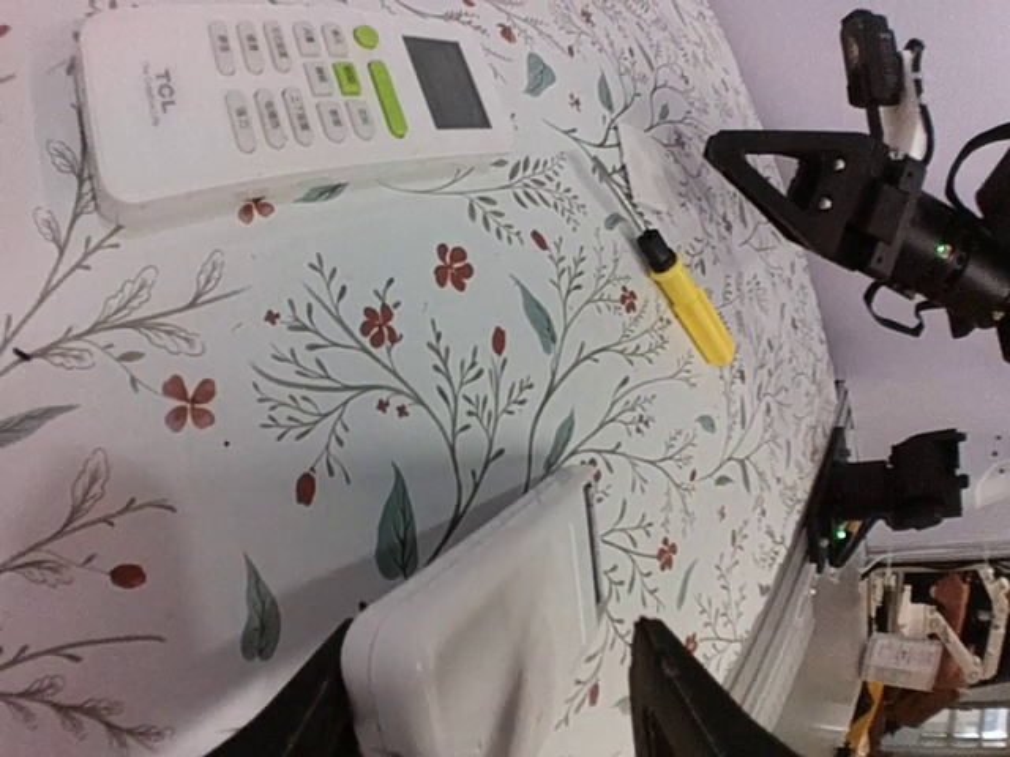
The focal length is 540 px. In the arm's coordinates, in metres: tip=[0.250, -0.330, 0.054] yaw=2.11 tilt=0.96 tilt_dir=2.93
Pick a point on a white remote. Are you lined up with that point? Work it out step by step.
White remote: at (218, 106)
Spot straight below the gripper: (493, 641)
Gap right in the picture ≈ -0.056 m
Gap up in the picture ≈ 0.115 m
Picture right, in the arm's axes = (cos(yaw), sin(yaw)) = (cos(2.11), sin(2.11)) = (-0.513, 0.858)
Picture up, in the arm's axes = (-sin(yaw), cos(yaw)) = (-0.858, -0.513)
Move = gap right × picture right + gap up × picture up = -0.056 × (-0.513, 0.858) + 0.115 × (-0.858, -0.513) = (-0.070, -0.107) m
New position = tip + move = (0.250, -0.330) + (-0.070, -0.107) = (0.180, -0.437) m
Length of the move = √((-0.070)² + (-0.107)²) = 0.128 m
Lined up (within 0.02 m)? 0.128 ≥ 0.02, so no
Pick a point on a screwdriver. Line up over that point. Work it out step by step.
Screwdriver: at (688, 300)
Spot straight below the gripper: (493, 641)
Gap right in the picture ≈ 0.173 m
Gap up in the picture ≈ 0.120 m
Picture right, in the arm's axes = (cos(yaw), sin(yaw)) = (cos(2.11), sin(2.11)) = (-0.513, 0.858)
Picture up, in the arm's axes = (-sin(yaw), cos(yaw)) = (-0.858, -0.513)
Move = gap right × picture right + gap up × picture up = 0.173 × (-0.513, 0.858) + 0.120 × (-0.858, -0.513) = (-0.192, 0.087) m
New position = tip + move = (0.250, -0.330) + (-0.192, 0.087) = (0.058, -0.243) m
Length of the move = √((-0.192)² + 0.087²) = 0.211 m
Lined up before moving (within 0.02 m)? 0.211 ≥ 0.02, so no
